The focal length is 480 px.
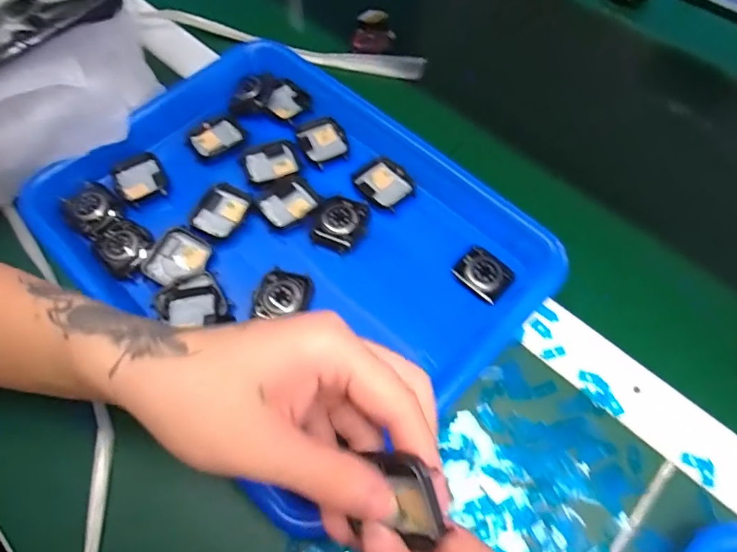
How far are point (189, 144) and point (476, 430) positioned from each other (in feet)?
1.011

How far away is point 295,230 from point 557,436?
0.224 meters

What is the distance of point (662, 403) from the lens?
30.4cm

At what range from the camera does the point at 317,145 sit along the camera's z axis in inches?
15.72

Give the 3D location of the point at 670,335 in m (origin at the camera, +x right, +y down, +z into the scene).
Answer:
(0.238, 0.047, 0.381)

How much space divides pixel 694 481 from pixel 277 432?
0.257 metres

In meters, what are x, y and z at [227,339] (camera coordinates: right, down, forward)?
(-0.056, 0.025, 0.191)

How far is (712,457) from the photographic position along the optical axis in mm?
289

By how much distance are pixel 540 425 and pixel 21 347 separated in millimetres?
285

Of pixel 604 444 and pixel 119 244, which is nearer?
pixel 604 444

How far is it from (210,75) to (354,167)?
0.494 feet

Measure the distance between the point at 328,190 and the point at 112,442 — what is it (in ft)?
0.734

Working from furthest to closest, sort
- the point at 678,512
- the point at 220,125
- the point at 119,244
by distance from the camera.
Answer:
the point at 220,125 > the point at 119,244 > the point at 678,512

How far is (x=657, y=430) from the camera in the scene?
0.298m

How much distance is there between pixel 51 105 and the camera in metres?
0.347

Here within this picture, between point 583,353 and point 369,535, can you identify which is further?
point 583,353

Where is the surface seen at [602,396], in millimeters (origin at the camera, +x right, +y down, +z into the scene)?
(149, 77, 307)

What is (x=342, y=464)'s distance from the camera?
181mm

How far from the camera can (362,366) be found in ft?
0.607

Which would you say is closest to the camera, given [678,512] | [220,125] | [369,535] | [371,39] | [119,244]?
[369,535]

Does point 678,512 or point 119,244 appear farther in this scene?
point 119,244

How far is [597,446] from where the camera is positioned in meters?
0.292

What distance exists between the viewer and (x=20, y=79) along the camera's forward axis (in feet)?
0.996
